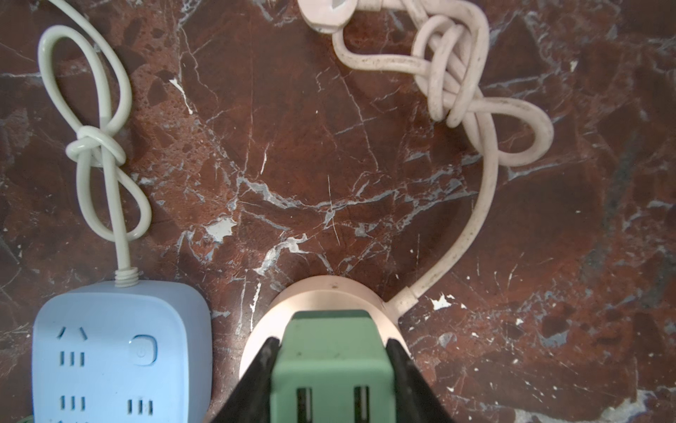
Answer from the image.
The actual distance between the red marble table near (329, 164) and the spot at (539, 182) is close to 13.8 centimetres.
The range from the camera to the red marble table near (329, 164) is 16.1 centimetres.
Between the spot at (73, 396) and the green plug near (331, 369), the one more in the foreground is the green plug near (331, 369).
The spot at (331, 18) lies at roughly 13.6 centimetres from the camera.
In camera coordinates, the spot at (557, 208) has a depth of 15.4 centimetres.
